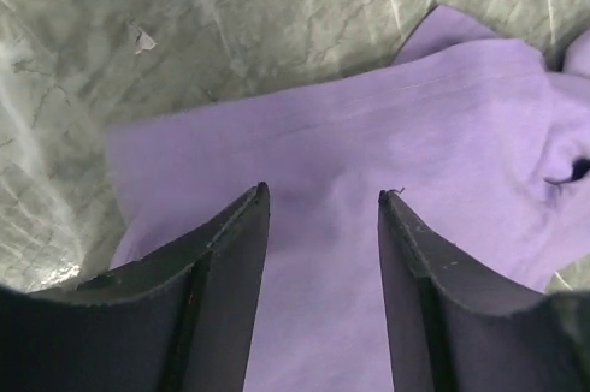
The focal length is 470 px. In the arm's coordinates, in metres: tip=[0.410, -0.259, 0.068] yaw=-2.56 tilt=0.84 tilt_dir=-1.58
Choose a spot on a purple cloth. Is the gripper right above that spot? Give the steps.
Purple cloth: at (489, 137)
Where the gripper would land: (288, 179)
Error right in the image ≈ 0.087 m
Error up in the image ≈ 0.010 m
Image right, in the arm's axes = (cos(yaw), sin(yaw)) = (cos(-2.56), sin(-2.56)) = (-0.836, -0.549)
Image up, in the arm's axes = (-sin(yaw), cos(yaw)) = (0.549, -0.836)
Move = error right * image right + error up * image up = 0.087 * (-0.836, -0.549) + 0.010 * (0.549, -0.836) = (-0.067, -0.056) m
Target = tip + move = (0.410, -0.259) + (-0.067, -0.056) = (0.343, -0.315) m
Length of the move = sqrt((-0.067)^2 + (-0.056)^2) = 0.087 m
Lined up (within 0.02 m)? 0.087 >= 0.02, so no
